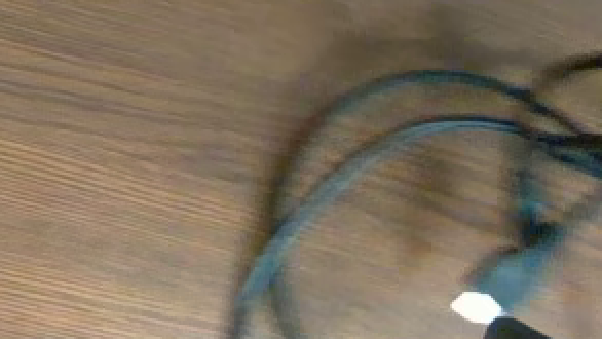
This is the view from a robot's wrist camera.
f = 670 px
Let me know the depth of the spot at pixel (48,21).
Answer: 254 mm
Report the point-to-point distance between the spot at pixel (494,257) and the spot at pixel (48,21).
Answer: 232 mm
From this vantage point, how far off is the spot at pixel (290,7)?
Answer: 298 mm
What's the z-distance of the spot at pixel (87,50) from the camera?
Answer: 261 mm
